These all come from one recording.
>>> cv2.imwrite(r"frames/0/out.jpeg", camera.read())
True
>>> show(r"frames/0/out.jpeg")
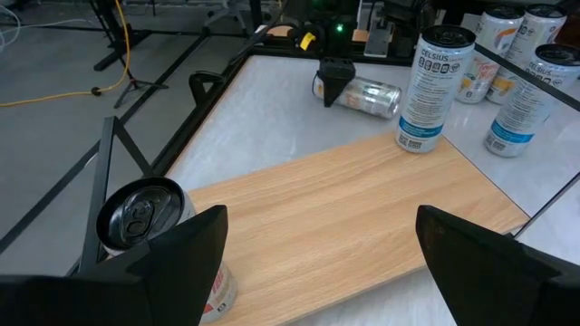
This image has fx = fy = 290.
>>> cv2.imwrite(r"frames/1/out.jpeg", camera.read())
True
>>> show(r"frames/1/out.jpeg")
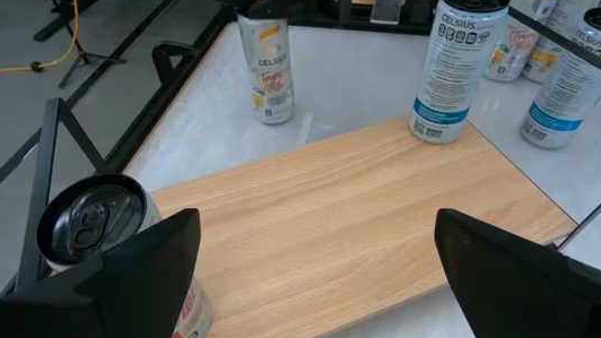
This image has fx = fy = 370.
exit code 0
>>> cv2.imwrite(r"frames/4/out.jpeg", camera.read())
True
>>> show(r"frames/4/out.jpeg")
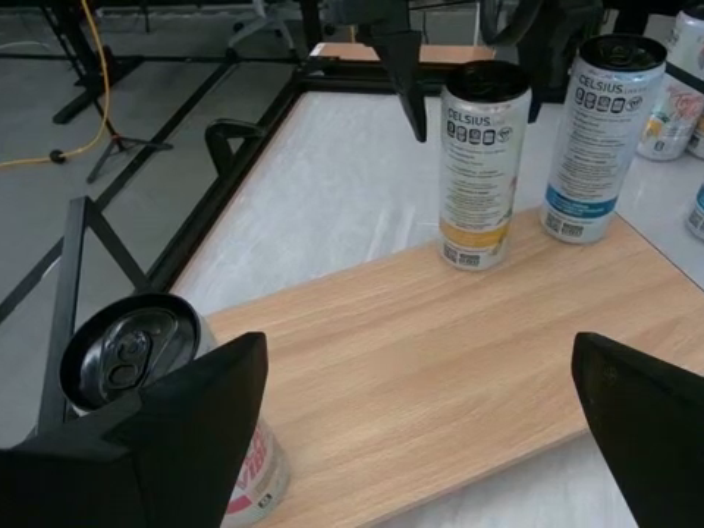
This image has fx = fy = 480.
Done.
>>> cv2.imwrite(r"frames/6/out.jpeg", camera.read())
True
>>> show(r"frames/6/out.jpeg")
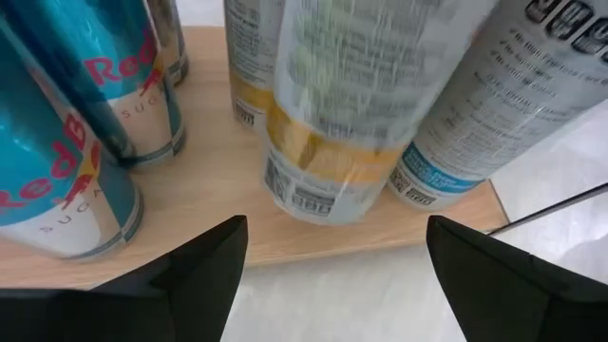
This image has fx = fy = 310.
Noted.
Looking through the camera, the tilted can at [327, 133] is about 4.0 inches away.
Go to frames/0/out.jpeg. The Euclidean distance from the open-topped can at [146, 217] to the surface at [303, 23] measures 16.0 inches.
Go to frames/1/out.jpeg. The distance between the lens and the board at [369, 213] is 14.3 inches.
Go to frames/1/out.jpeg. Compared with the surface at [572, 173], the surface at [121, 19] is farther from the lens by 85.1 inches.
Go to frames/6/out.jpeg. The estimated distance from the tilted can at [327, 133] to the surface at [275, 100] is 0.9 inches.
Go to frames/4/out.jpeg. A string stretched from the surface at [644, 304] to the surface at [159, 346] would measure 13.5 inches.
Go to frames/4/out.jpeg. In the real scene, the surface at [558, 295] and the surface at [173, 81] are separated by 118.6 inches, point to point.
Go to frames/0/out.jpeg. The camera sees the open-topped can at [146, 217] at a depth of 7.2 inches.
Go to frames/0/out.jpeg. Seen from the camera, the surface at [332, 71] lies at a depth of 18.8 inches.
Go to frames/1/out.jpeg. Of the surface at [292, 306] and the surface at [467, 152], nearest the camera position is the surface at [292, 306].
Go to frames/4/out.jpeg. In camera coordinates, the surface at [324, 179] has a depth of 23.1 inches.
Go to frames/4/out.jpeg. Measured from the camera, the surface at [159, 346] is 7.5 inches away.
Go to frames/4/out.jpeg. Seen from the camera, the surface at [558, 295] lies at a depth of 14.6 inches.
